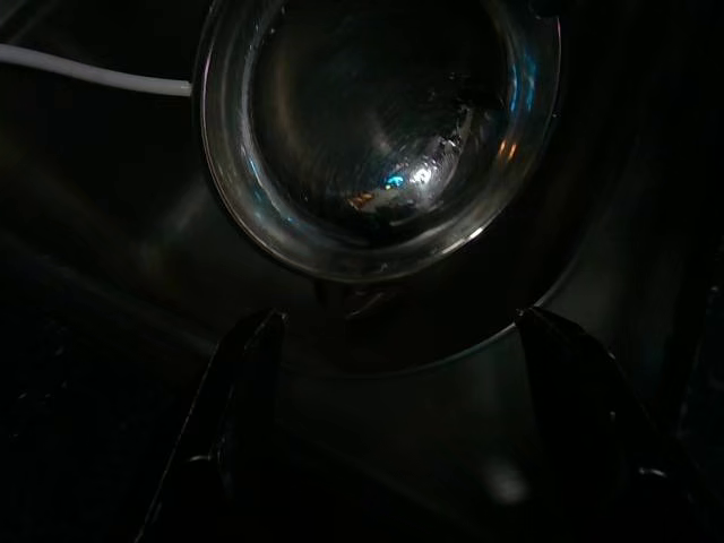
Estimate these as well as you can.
### From this vantage point, how far off is the bowl at x=379, y=126 (cm)?
20.9 cm

### Of the two, the spot at x=158, y=490 and the spot at x=277, y=50, which is closest to the camera?
the spot at x=158, y=490

### Camera-to-spot at x=283, y=108 range (cm)?
20.7 cm

### Would you say the spot at x=427, y=32 lies more than 46 cm from where the camera is? Yes or no?
no

### Is the spot at x=390, y=93 in excess of 8.9 cm from the lens? Yes or no?
yes

### What's the camera's distance to the spot at x=329, y=36 (cm)?
19.7 cm

### depth from camera for the spot at x=444, y=257
In cm, please.
21.3 cm

